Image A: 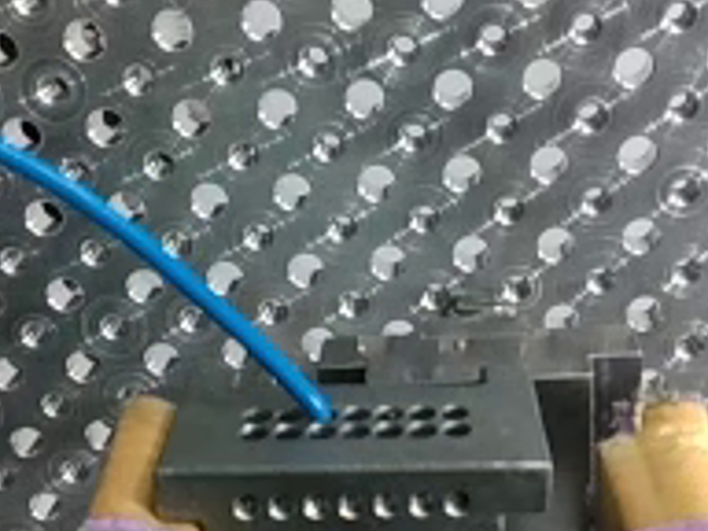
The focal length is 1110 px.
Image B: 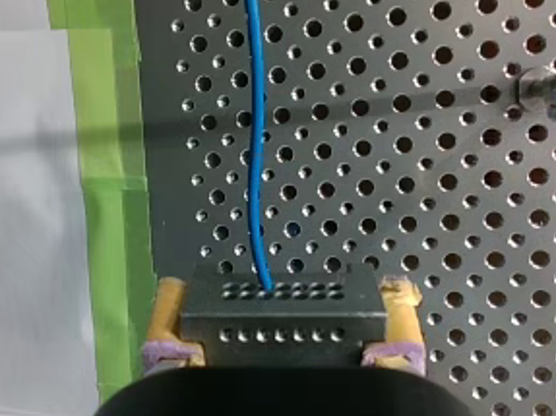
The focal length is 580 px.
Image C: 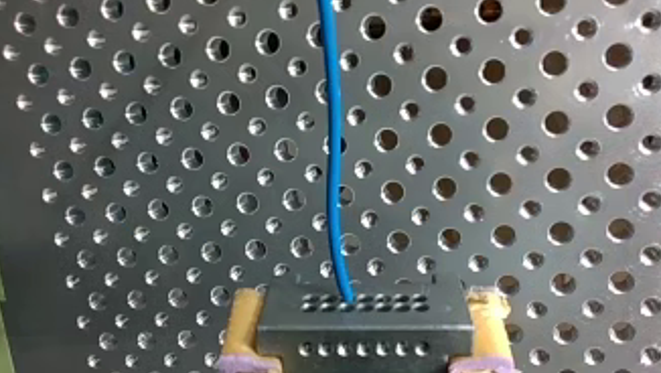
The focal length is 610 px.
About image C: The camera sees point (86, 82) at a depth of 10.0 inches.
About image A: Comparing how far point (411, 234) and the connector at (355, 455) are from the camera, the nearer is the connector at (355, 455).
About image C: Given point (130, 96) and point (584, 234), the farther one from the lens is point (130, 96).
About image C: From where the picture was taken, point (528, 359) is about 9.2 inches away.
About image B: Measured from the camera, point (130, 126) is 12.6 inches away.
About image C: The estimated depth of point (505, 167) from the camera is 8.6 inches.
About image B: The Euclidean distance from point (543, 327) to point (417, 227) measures 3.1 inches.
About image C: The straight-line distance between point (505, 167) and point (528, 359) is 3.1 inches.
